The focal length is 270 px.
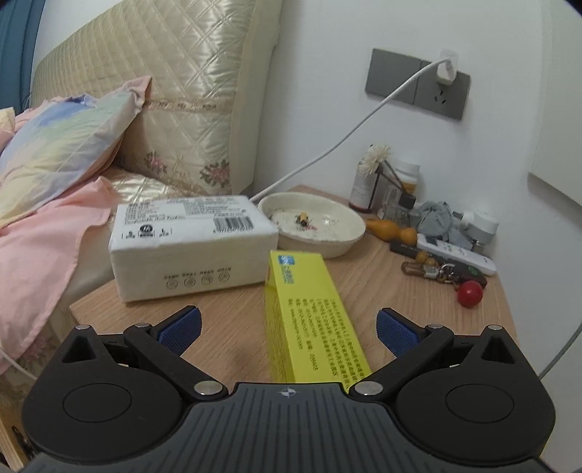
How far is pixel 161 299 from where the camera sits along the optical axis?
0.657 ft

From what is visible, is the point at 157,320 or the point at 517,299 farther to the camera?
the point at 517,299

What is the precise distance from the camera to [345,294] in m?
0.249

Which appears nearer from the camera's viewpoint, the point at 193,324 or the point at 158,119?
the point at 193,324

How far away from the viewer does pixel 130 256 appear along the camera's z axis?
0.545ft

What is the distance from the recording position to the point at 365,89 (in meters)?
0.391

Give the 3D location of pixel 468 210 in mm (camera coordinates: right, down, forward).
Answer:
(304, -58, 385)

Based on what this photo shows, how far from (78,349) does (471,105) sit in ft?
1.677

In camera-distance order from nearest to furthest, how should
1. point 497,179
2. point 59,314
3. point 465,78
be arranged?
point 59,314, point 465,78, point 497,179

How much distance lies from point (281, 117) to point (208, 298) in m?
0.398

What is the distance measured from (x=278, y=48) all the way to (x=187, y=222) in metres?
0.428

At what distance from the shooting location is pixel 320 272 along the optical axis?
184 millimetres

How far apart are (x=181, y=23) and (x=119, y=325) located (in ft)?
1.686

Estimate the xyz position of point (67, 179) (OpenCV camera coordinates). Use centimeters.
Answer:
(-37.8, -11.2, 34.2)

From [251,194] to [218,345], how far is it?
43.0cm

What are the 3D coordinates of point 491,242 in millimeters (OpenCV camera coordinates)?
(332, -3, 356)

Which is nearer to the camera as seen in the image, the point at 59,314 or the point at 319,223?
the point at 59,314

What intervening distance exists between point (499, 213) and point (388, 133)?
0.237 meters

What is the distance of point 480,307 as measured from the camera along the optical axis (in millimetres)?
260

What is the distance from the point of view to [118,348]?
0.074 m

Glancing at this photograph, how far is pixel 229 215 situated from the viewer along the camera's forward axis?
220mm

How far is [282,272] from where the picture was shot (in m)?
0.176

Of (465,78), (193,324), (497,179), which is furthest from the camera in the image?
(497,179)
